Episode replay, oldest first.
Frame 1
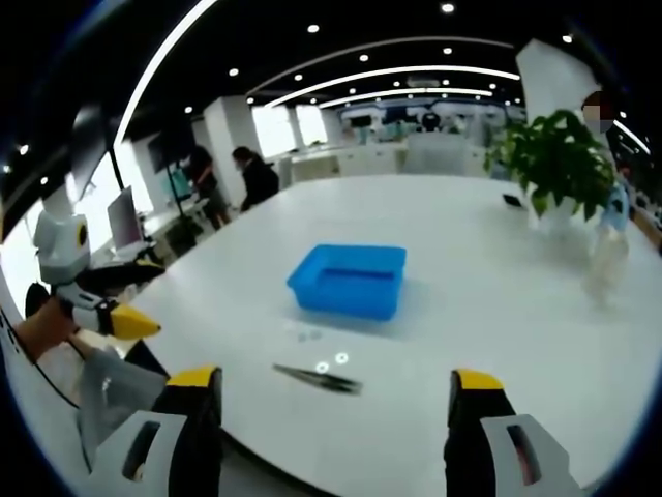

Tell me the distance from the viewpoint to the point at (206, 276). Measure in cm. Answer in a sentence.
In camera coordinates, the point at (206, 276) has a depth of 52.7 cm.
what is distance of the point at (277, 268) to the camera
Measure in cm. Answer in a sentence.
From the viewpoint of this photo, the point at (277, 268) is 48.3 cm away.
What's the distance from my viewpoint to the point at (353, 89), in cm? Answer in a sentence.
Along the camera's viewing axis, the point at (353, 89) is 447.3 cm out.
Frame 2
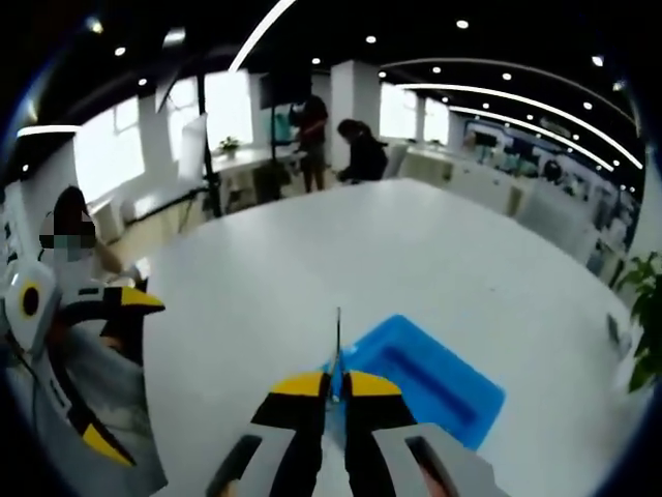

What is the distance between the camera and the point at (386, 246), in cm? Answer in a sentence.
The range from the camera to the point at (386, 246) is 48.7 cm.
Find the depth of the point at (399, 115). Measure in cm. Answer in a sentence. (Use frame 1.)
Looking through the camera, the point at (399, 115) is about 425.8 cm away.
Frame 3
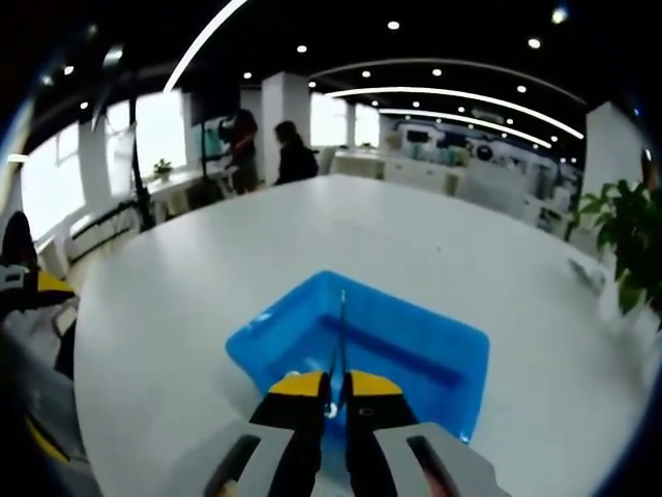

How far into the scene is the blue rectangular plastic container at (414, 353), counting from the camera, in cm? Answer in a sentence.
The blue rectangular plastic container at (414, 353) lies at roughly 18.2 cm from the camera.
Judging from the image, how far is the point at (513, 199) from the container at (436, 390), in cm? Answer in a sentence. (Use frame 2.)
distance from the point at (513, 199) to the container at (436, 390) is roughly 266.8 cm
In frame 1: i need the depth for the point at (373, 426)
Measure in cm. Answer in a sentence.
The distance between the lens and the point at (373, 426) is 18.1 cm.
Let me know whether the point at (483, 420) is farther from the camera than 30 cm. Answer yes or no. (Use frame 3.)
no
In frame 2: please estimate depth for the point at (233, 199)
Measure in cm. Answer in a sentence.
Along the camera's viewing axis, the point at (233, 199) is 206.7 cm out.
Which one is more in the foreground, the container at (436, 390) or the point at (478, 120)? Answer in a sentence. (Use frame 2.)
When the container at (436, 390) and the point at (478, 120) are compared by distance to the camera, the closer is the container at (436, 390).
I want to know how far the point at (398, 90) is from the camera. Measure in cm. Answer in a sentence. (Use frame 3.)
Measured from the camera, the point at (398, 90) is 347.8 cm away.
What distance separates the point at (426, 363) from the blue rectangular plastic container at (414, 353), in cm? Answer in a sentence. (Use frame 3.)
The direct distance between the point at (426, 363) and the blue rectangular plastic container at (414, 353) works out to 1.5 cm.
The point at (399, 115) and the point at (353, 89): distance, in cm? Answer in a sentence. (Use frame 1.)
The distance of the point at (399, 115) from the point at (353, 89) is about 152.0 cm.
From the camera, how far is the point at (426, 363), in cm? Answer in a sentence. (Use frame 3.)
From where the picture was taken, the point at (426, 363) is about 17.5 cm away.
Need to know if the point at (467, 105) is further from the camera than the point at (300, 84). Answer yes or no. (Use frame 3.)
yes
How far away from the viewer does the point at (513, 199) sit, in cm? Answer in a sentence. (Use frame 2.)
Relative to the camera, the point at (513, 199) sits at a depth of 181.1 cm.
